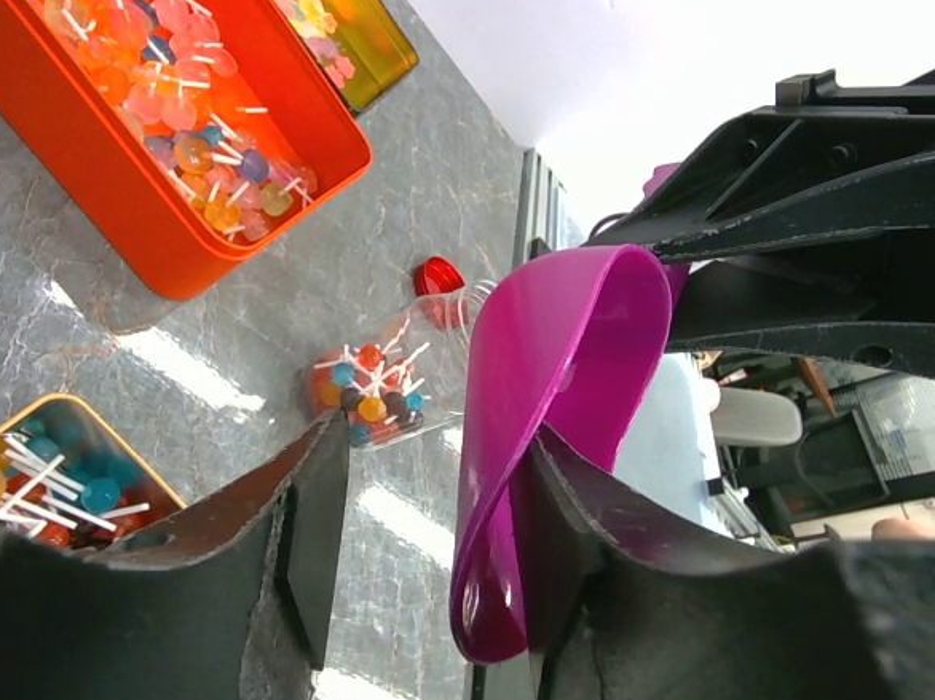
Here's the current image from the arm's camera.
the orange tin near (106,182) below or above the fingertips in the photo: Above.
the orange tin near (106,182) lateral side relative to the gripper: Left.
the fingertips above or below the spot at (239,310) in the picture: Below.
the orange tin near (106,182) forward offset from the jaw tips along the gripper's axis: 17.1cm.
